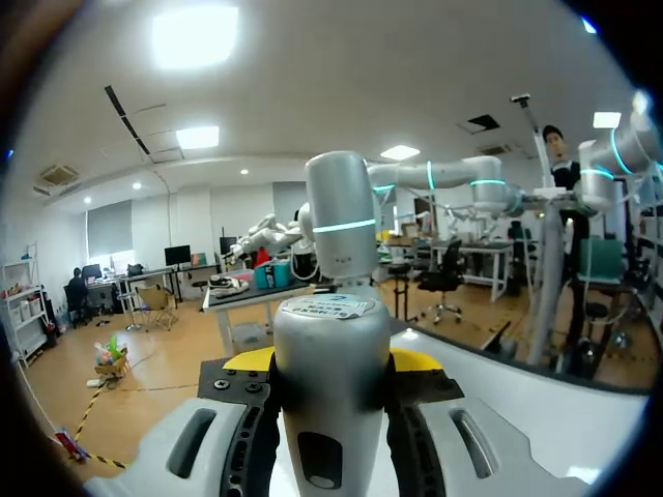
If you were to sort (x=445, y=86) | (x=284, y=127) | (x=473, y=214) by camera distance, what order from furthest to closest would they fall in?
(x=473, y=214)
(x=284, y=127)
(x=445, y=86)

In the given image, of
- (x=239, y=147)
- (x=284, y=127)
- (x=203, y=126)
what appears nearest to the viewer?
(x=203, y=126)

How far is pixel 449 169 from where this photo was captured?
1.984ft

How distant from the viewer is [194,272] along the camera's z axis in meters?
3.943

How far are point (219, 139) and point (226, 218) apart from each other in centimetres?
225.1

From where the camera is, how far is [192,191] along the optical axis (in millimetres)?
3931

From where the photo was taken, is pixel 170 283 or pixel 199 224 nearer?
pixel 170 283

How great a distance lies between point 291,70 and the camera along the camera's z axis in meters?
1.445

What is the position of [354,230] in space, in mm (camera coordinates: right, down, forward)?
(25, -37, 304)

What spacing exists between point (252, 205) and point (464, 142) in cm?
466.6

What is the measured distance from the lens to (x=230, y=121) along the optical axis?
212.2 cm

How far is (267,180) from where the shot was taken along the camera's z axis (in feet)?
15.321

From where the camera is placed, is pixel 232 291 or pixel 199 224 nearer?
pixel 232 291

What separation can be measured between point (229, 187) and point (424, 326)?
4689 mm

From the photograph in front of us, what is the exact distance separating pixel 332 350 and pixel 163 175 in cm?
443.7

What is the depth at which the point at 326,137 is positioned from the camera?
3.117 m

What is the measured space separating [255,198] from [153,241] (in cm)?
261.4

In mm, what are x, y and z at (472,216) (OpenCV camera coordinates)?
(2408, -704, 3311)

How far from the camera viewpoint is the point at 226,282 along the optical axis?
142.9 centimetres

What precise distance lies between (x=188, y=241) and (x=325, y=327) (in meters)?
5.056

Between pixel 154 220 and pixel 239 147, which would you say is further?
pixel 154 220

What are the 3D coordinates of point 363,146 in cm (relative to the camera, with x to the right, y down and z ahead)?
(46.9, -197.4, 356.5)

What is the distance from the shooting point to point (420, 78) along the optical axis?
157.2 cm
